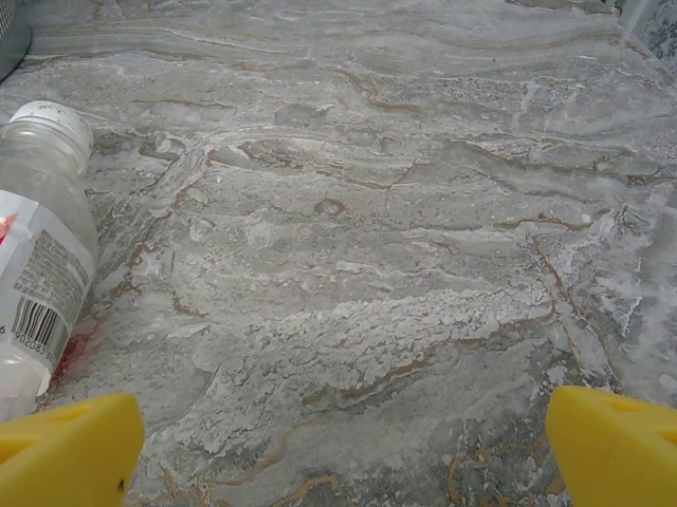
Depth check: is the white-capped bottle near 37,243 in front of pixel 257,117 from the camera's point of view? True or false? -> True
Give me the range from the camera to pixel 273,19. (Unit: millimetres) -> 321 mm, roughly.
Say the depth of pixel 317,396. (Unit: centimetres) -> Approximately 14.8 cm.
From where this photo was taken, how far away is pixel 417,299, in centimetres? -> About 17.2 cm from the camera.
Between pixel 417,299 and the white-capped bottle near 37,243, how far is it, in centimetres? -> Estimated: 13.7 cm.
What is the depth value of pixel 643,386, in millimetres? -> Close to 149 mm.
